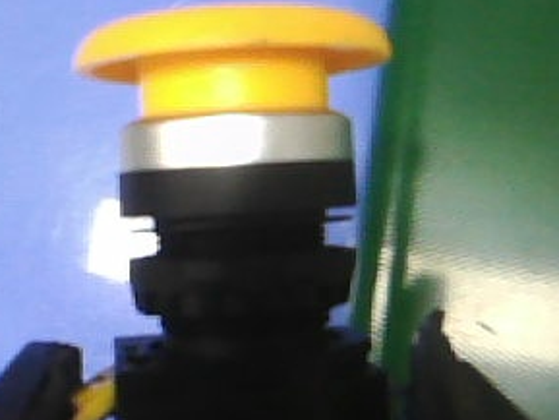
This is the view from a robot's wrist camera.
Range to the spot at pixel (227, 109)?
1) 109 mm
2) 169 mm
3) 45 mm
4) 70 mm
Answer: 1)
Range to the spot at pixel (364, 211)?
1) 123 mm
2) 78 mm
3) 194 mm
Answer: 3)
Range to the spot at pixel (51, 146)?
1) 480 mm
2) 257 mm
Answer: 2)
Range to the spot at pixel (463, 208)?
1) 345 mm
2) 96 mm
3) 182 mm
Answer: 3)
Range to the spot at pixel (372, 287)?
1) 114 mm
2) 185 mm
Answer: 2)
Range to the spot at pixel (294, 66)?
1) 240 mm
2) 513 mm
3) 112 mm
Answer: 3)
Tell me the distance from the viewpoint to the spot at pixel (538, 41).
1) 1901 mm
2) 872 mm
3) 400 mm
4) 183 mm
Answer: 4)
